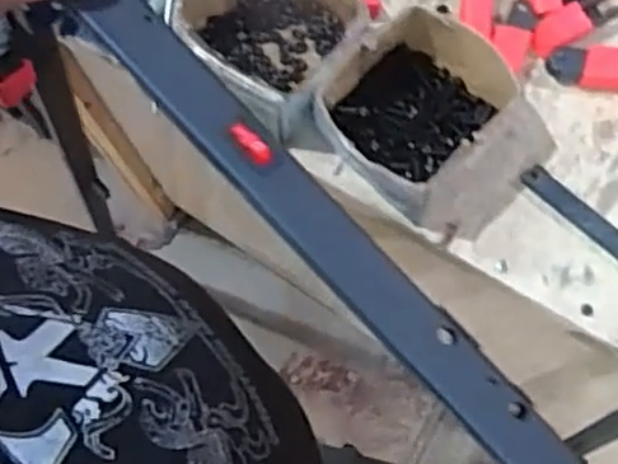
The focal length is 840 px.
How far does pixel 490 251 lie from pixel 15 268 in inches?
18.55

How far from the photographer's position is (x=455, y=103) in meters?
0.776

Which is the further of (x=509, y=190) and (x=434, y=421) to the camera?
(x=434, y=421)

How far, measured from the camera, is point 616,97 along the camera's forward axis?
800mm

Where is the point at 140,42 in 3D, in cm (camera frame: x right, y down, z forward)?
(-8.2, -9.2, 41.1)

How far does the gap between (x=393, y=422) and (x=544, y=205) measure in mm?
754

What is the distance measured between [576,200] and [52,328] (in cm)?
54.3

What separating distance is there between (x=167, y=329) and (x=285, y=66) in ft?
1.512

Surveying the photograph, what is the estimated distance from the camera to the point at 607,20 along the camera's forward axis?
2.660ft

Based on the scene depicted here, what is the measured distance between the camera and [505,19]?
2.710ft

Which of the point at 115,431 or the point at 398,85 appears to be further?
the point at 398,85

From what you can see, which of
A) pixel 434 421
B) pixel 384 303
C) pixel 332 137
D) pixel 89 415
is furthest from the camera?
pixel 434 421

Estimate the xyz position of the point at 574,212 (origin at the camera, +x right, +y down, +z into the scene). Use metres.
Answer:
(0.243, -0.017, 0.761)

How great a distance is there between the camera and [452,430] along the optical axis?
140.6 cm

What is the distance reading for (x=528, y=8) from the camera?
81.1 cm

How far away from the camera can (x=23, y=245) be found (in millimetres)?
404

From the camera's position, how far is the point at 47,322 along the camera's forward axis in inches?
14.02

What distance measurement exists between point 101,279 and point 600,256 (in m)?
0.498

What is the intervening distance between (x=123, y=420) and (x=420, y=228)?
463 millimetres

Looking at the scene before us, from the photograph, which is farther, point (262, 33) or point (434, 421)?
point (434, 421)

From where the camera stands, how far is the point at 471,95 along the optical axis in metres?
0.774

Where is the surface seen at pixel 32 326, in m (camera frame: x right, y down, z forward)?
(-0.114, 0.039, 0.348)

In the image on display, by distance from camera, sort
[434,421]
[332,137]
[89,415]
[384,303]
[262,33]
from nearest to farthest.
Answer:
[89,415]
[384,303]
[332,137]
[262,33]
[434,421]
